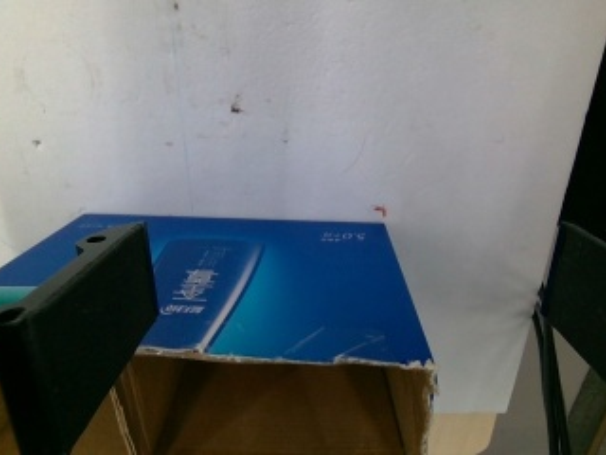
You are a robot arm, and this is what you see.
Prompt: The spot at x=565, y=29 or the spot at x=447, y=338, which one's closer? Tell me briefly.
Response: I'd say the spot at x=565, y=29.

Prompt: How far away from the viewer does the spot at x=241, y=345 sit, in inches? Tell me briefly.
Response: Estimated at 7.5 inches.

Prompt: the spot at x=377, y=361 further than 5 inches from cam
True or false?
Response: True

Prompt: Could you estimate how far the spot at x=370, y=137 is from the camera, in inches? Tell me briefly.
Response: The depth is 12.1 inches.

